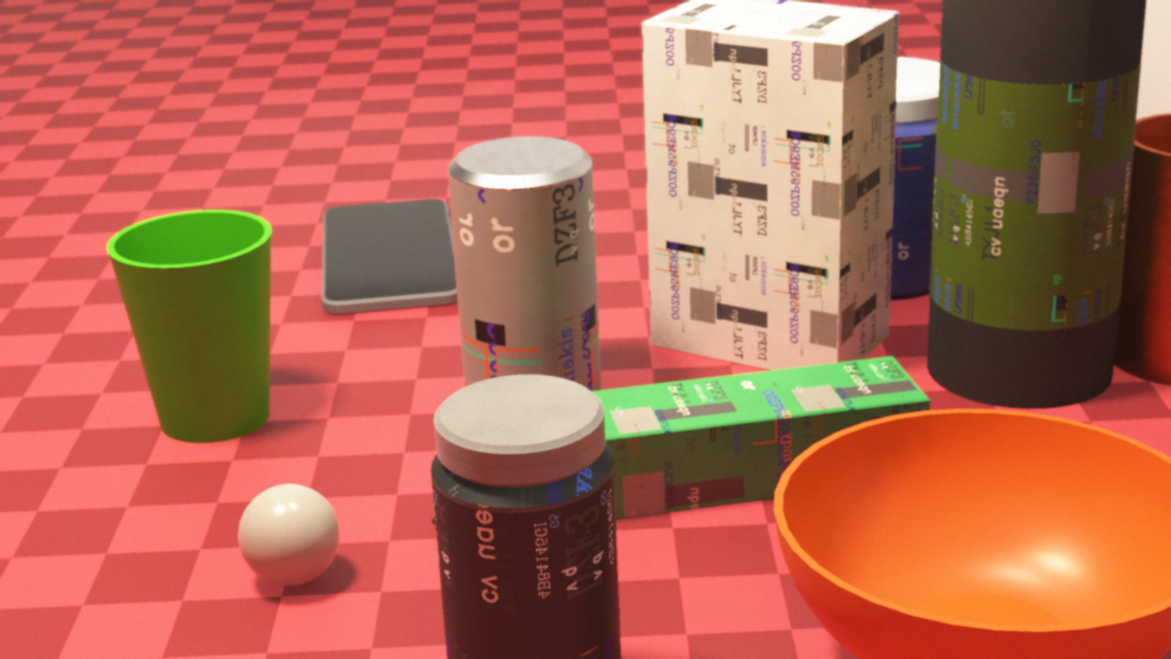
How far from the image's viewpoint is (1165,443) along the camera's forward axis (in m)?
0.766

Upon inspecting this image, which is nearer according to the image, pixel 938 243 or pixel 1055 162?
pixel 1055 162

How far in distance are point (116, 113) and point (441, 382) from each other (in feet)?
1.895

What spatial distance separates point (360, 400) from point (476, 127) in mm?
447

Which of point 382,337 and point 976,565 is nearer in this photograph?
point 976,565

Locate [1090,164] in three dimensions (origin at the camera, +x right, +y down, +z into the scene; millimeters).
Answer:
(221, -72, 757)

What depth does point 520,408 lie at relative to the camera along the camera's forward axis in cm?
56.9

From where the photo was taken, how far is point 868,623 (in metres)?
0.560

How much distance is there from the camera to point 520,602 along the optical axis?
56.3 centimetres

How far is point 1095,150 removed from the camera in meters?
0.755

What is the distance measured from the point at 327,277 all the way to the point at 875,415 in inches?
14.37

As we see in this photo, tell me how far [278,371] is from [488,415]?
0.334m

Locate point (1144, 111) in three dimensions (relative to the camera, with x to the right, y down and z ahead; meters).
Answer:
(0.310, -0.121, 0.959)

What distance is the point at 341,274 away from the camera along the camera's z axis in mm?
972

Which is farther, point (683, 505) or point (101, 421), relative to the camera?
point (101, 421)

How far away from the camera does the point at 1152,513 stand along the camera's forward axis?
63.6cm

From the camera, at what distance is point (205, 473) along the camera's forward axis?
2.550 ft
